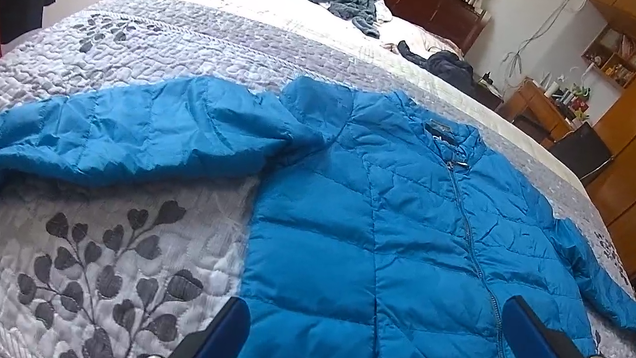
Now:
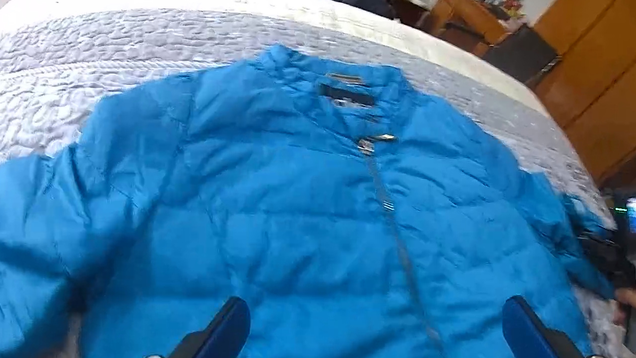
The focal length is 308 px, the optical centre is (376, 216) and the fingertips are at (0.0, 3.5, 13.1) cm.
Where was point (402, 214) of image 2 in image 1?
[467, 205]
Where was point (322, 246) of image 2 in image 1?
[421, 199]
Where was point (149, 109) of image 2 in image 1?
[331, 95]
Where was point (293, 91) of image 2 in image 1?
[410, 120]
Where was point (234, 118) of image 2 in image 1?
[377, 121]
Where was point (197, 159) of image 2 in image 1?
[356, 132]
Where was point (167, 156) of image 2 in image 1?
[341, 123]
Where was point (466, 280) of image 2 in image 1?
[504, 253]
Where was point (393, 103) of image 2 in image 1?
[470, 148]
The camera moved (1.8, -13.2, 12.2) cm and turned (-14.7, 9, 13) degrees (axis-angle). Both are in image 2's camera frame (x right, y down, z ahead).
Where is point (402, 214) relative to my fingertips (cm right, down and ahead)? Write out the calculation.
Match in image 1: (467, 205)
Lens distortion: small
Corrected for the turn = (467, 205) rotated by (14.7, -9, -13) degrees = (406, 110)
Parallax in y = 110 - 214 = -104 px
Pixels from centre = 110 - 216 = -106 px
Depth = (focal length * move down - pixels from centre * move ahead) / parallax = (308 * (-13.2) - (-106) * 12.2) / (-104) = (-4065.6 - (-1293.2)) / (-104) = -2772.4 / (-104) = 26.7 cm
Right of the camera = (x - centre x) * depth / focal length = (402 - 376) * 26.7 / 308 = 2.3 cm
Down from the camera = (y - centre y) * depth / focal length = (214 - 216) * 26.7 / 308 = -0.2 cm
Offset = (right, down, depth) - fingertips = (2.3, -0.2, 26.7) - (0.0, 3.5, 13.1) = (2.3, -3.7, 13.6) cm
Between the fingers? no
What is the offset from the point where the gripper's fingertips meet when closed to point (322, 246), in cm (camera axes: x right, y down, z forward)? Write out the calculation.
Match in image 1: (421, 199)
Lens distortion: small
Corrected for the turn = (421, 199) rotated by (14.7, -9, -13) degrees = (359, 113)
Parallax in y = 113 - 246 = -133 px
Pixels from centre = 113 - 216 = -103 px
Depth = (focal length * move down - pixels from centre * move ahead) / parallax = (308 * (-13.2) - (-103) * 12.2) / (-133) = (-4065.6 - (-1256.6)) / (-133) = -2809 / (-133) = 21.1 cm
Right of the camera = (x - centre x) * depth / focal length = (322 - 376) * 21.1 / 308 = -3.7 cm
Down from the camera = (y - centre y) * depth / focal length = (246 - 216) * 21.1 / 308 = 2.1 cm
Offset = (right, down, depth) - fingertips = (-3.7, 2.1, 21.1) - (0.0, 3.5, 13.1) = (-3.7, -1.4, 8.0) cm
Between the fingers? no
